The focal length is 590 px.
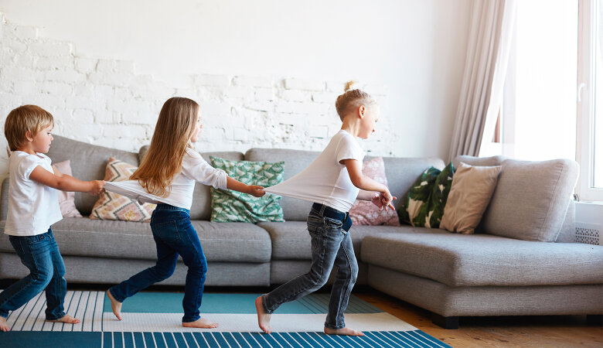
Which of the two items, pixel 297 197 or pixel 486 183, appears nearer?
pixel 297 197

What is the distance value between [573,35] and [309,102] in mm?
1856

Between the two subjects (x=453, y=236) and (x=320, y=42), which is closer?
(x=453, y=236)

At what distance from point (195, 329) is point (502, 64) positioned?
304 centimetres

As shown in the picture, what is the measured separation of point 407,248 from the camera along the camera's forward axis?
291 cm

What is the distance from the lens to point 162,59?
13.7 ft

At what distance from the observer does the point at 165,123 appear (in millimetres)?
2430

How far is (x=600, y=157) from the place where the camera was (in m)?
3.67

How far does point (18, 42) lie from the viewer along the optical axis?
12.9ft

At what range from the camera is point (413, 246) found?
9.45 feet

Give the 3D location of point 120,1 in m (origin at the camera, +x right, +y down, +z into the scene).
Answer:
(-1.26, -1.20, 4.11)

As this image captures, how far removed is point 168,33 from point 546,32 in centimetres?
264

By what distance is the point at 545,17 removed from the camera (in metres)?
4.09

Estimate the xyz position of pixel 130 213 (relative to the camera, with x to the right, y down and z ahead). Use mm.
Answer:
(-1000, 228, 3441)

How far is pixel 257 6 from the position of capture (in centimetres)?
437

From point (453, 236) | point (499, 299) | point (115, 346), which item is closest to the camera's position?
point (115, 346)

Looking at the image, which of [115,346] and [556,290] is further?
[556,290]

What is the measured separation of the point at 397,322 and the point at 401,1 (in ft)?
9.20

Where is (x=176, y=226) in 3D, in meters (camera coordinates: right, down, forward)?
(-0.50, 0.21, 2.38)

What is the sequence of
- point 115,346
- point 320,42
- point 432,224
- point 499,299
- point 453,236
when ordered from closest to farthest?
1. point 115,346
2. point 499,299
3. point 453,236
4. point 432,224
5. point 320,42

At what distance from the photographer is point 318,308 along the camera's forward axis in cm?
303

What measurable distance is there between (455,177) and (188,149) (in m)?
1.94

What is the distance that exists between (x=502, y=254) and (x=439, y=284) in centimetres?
32
